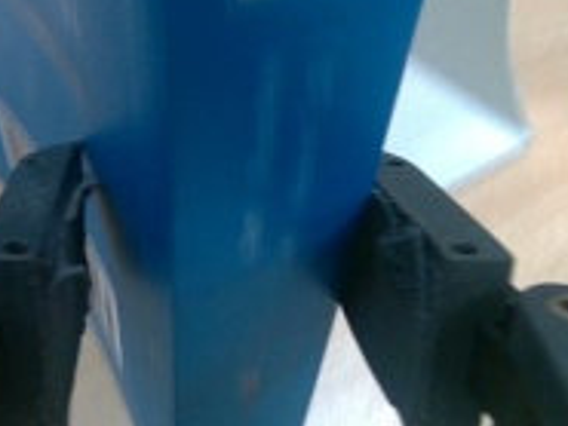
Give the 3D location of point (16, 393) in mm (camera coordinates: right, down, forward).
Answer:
(-29, 20, 71)

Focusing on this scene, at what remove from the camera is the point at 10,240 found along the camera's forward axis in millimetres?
69

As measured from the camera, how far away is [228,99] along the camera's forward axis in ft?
0.212

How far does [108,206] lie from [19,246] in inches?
0.77

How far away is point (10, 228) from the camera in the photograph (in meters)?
0.071

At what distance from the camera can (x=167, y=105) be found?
2.44 inches

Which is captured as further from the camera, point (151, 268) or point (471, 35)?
point (471, 35)

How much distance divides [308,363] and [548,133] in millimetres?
169

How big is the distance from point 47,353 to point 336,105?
4.1 cm

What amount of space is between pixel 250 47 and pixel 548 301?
41 mm

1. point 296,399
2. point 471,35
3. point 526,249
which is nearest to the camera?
point 296,399

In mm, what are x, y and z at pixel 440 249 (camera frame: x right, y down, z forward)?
(17, 4, 79)

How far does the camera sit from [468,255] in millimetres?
80

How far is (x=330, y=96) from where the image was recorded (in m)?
0.072

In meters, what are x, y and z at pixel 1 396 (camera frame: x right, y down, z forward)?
(-0.031, 0.021, 0.071)

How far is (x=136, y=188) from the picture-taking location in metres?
0.076

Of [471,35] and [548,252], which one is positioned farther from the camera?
[471,35]

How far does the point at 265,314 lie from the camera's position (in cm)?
9.1

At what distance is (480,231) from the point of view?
8.4cm

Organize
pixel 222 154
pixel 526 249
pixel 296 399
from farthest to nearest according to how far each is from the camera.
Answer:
1. pixel 526 249
2. pixel 296 399
3. pixel 222 154

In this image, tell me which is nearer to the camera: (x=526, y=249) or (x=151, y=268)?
(x=151, y=268)
